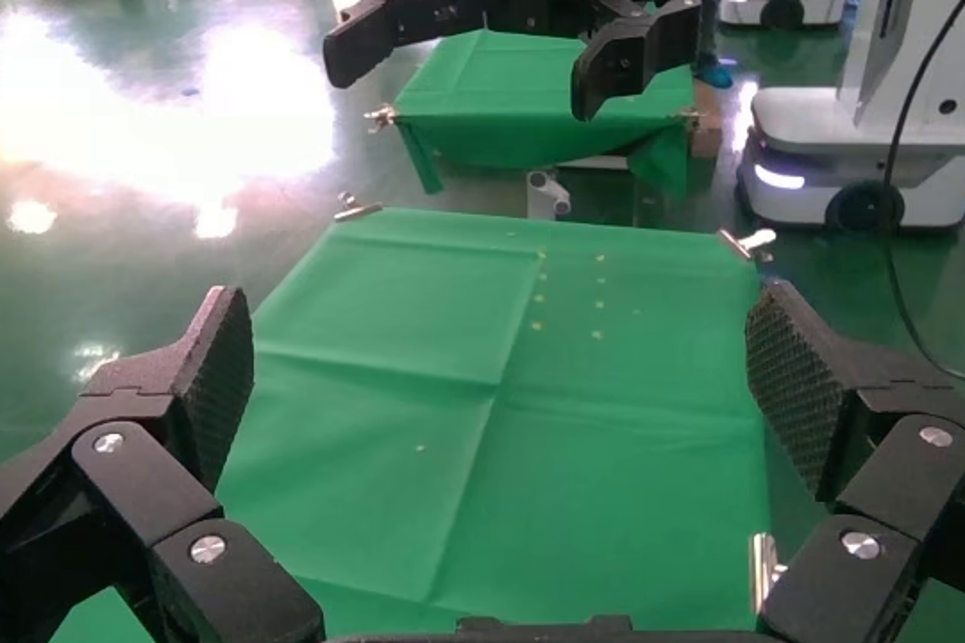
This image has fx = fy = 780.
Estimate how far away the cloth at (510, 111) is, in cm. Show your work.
Physical size ≈ 50.0 cm
Opposite edges: (397, 111), (679, 113)
Size in pixels = √((679 - 397)² + (113 - 111)²) = 282 px
Distance = focal length × physical size / size in pixels = 780 × 50.0 / 282 = 138.3 cm
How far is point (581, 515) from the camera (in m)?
0.659
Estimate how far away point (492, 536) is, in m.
0.642
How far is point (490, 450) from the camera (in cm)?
71.8
